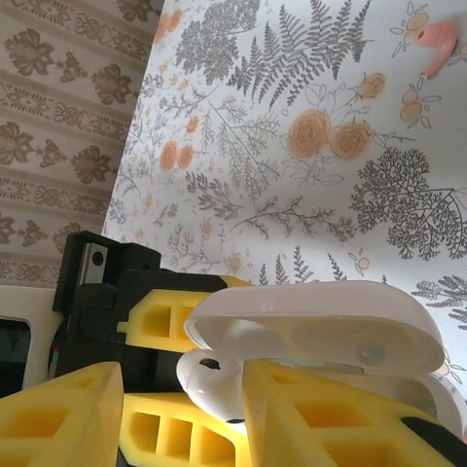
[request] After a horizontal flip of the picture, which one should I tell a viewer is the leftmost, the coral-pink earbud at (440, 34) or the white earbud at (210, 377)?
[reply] The coral-pink earbud.
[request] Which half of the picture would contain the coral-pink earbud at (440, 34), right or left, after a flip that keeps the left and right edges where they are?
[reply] Right.
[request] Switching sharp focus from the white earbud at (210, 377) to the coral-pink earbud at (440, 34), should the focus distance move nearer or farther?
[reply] Farther.
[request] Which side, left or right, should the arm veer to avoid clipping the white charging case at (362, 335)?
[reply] Left.
